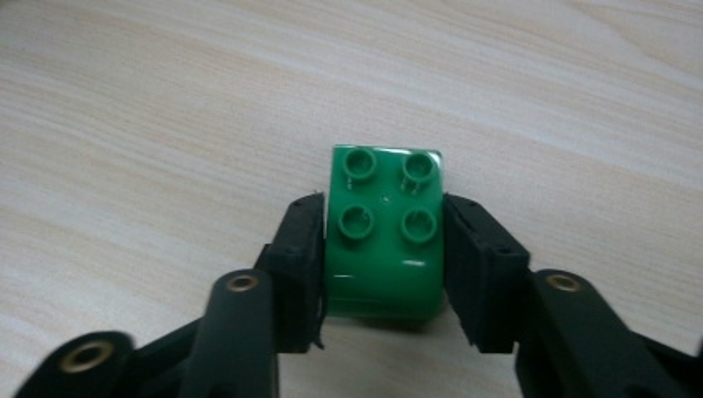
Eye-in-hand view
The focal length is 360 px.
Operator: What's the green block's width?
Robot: about 2.9 centimeters
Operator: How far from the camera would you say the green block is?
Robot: about 8.8 centimeters
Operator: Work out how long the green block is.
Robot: about 4.9 centimeters
